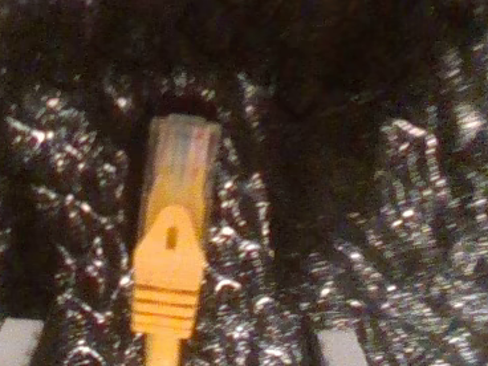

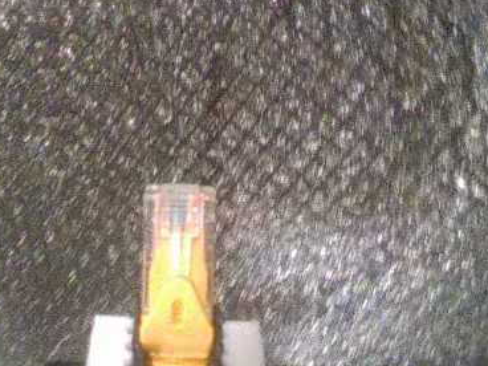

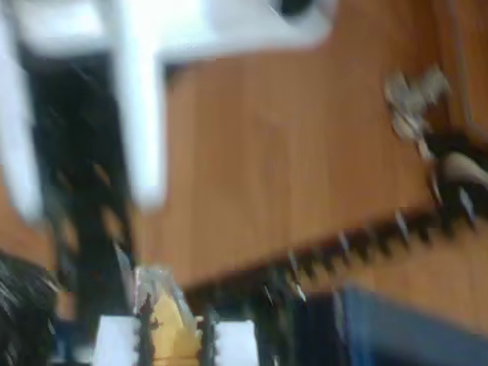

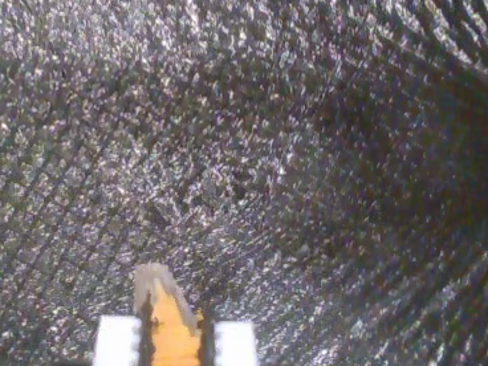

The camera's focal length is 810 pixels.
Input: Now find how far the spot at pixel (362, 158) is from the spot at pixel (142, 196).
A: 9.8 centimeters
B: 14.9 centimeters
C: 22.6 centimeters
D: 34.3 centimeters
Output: A
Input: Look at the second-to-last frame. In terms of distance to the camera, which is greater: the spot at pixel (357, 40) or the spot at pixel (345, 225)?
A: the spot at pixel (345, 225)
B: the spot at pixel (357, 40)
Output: B
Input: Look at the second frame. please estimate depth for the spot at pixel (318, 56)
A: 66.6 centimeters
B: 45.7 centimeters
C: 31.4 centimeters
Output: C
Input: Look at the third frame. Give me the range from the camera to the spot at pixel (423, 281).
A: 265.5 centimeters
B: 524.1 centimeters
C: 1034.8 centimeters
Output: A
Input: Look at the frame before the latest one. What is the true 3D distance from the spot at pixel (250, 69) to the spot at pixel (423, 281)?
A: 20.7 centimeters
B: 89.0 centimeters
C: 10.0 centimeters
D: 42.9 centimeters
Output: B
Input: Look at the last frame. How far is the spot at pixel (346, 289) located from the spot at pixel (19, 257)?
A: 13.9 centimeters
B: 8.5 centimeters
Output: A
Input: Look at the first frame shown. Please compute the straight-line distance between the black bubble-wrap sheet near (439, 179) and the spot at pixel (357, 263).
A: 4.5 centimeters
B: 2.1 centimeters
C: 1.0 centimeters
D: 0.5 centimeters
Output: B
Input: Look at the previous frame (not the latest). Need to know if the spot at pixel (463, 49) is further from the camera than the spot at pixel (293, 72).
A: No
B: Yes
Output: B
